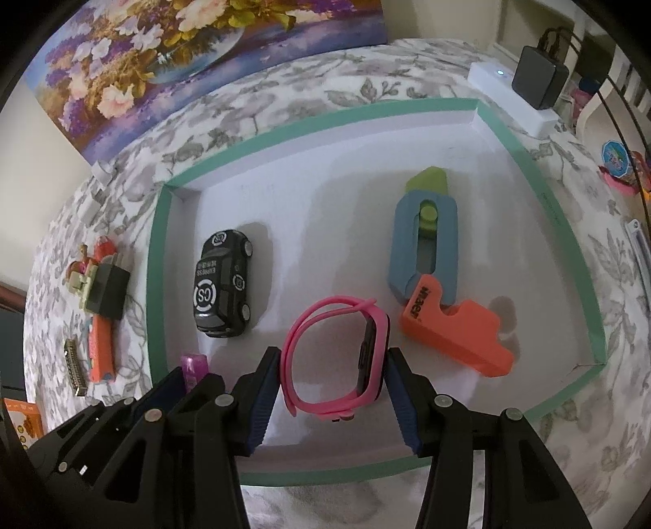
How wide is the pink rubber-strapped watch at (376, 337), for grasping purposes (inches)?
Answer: 1.9
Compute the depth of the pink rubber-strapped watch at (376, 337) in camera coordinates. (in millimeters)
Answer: 113
